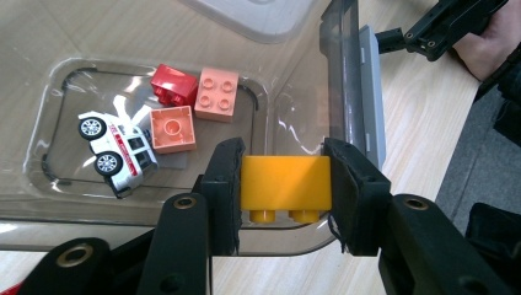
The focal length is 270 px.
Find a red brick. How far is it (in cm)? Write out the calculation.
Location: (173, 85)
Edge pixels: (151, 79), (195, 97)
Size in pixels = √((195 − 151)² + (97 − 79)²) = 48 px
Actual size ≈ 3.6 cm
Distance from the camera = focal length × actual size ÷ size in pixels = 270 × 3.6 ÷ 48 = 20.2 cm
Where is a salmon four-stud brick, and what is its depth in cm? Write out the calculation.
Location: (218, 94)
Edge pixels: (212, 120), (220, 70)
Size in pixels = √((220 − 212)² + (120 − 70)²) = 51 px
Actual size ≈ 4.4 cm
Distance from the camera = focal length × actual size ÷ size in pixels = 270 × 4.4 ÷ 51 = 23.3 cm
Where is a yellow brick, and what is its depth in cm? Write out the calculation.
Location: (285, 182)
Edge pixels: (286, 156), (286, 209)
Size in pixels = 209 − 156 = 53 px
Actual size ≈ 1.9 cm
Distance from the camera = focal length × actual size ÷ size in pixels = 270 × 1.9 ÷ 53 = 9.7 cm
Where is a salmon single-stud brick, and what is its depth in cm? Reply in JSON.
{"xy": [172, 128], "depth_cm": 21.2}
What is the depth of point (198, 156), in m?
0.234
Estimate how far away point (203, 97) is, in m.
0.221
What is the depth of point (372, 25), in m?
0.298
